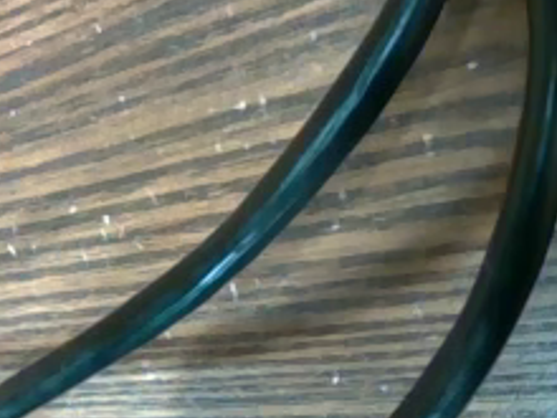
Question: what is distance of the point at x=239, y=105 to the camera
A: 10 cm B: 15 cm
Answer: A

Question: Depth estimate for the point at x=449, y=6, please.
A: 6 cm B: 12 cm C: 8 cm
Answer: C

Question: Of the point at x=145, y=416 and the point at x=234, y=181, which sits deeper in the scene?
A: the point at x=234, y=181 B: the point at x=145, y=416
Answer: B

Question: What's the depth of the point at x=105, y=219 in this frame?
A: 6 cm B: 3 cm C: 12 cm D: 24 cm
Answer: C

